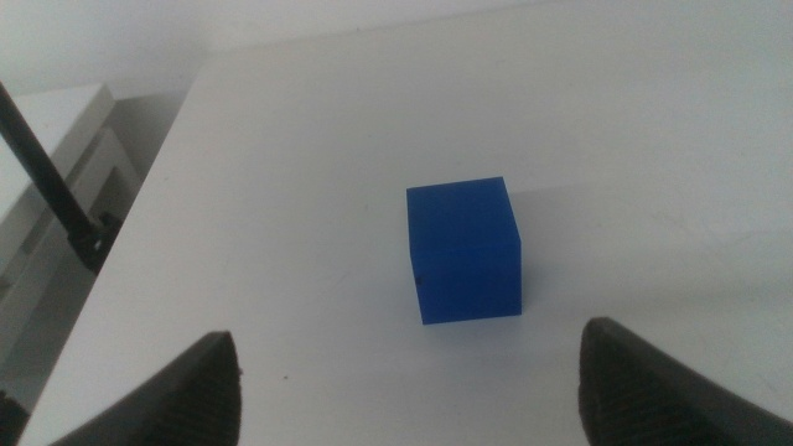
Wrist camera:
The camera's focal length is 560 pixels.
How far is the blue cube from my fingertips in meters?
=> 0.118 meters.
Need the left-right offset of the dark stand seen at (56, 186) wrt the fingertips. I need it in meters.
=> Left 0.261 meters.
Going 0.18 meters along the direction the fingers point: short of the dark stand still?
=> Yep.
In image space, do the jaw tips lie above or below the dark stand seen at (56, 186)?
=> Below.
